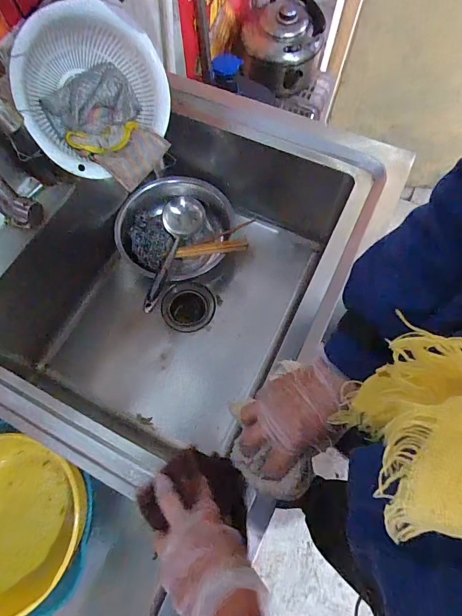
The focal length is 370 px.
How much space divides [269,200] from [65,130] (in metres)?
0.384

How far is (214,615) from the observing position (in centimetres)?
29.3

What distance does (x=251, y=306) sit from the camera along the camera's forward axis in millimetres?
761

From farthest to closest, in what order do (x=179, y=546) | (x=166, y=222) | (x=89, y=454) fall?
(x=166, y=222) → (x=89, y=454) → (x=179, y=546)

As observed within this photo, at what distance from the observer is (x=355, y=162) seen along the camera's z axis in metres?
0.580

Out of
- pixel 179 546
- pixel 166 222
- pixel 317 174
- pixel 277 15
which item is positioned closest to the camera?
pixel 179 546

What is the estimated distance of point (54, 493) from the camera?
538 millimetres

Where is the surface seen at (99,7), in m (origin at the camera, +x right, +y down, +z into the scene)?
(-0.177, -0.404, 0.472)

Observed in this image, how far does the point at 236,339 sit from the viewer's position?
0.725 metres

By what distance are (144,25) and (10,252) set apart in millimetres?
509

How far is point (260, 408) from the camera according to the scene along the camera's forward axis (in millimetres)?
404

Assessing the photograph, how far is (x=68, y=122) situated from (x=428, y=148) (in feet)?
3.467

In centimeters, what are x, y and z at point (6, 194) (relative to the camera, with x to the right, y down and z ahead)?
(-31.1, -15.9, 49.5)

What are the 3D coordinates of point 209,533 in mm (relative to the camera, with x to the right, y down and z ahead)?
(-20, 207, 347)

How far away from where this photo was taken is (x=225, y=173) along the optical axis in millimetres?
710

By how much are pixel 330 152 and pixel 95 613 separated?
83.5 centimetres

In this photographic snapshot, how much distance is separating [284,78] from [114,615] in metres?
1.278

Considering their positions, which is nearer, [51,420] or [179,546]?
[179,546]

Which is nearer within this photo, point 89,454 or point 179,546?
point 179,546

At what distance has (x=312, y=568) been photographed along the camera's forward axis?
41.33 inches

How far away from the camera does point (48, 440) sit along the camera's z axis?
0.445 metres

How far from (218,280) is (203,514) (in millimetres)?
479
